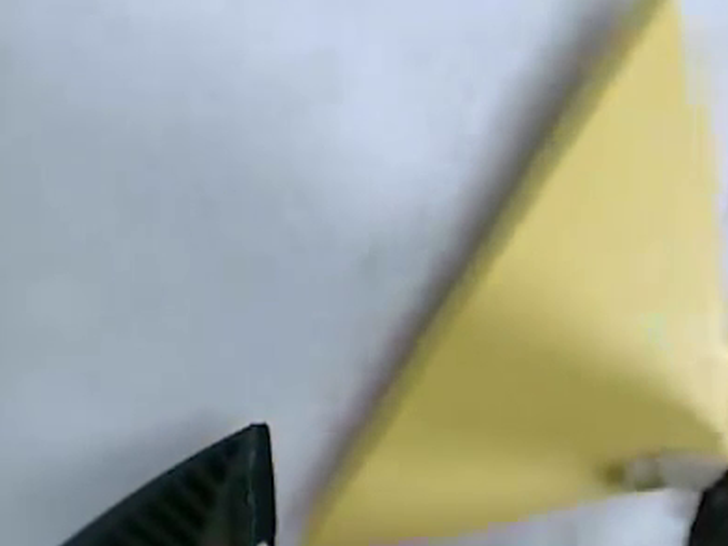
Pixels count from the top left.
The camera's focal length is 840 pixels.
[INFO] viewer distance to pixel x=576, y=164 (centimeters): 10.9
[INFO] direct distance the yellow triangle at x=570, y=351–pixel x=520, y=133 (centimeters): 3.1
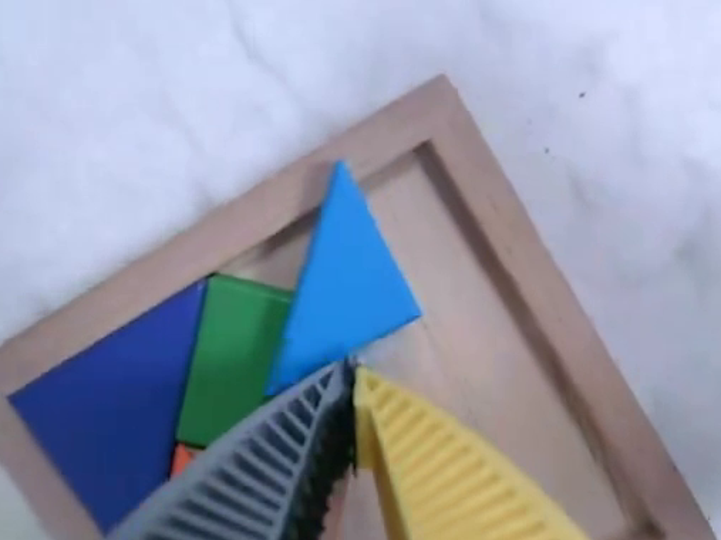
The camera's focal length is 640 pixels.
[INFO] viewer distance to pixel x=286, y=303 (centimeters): 13.4
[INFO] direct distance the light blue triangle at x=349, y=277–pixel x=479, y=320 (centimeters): 3.3
